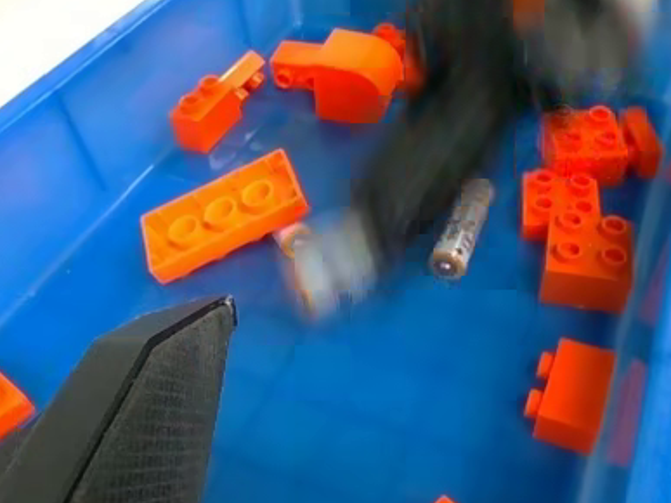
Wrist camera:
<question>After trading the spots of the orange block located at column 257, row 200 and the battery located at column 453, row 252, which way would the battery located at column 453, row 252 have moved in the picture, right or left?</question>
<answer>left</answer>
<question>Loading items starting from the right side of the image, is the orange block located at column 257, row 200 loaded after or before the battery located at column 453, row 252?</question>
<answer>after</answer>
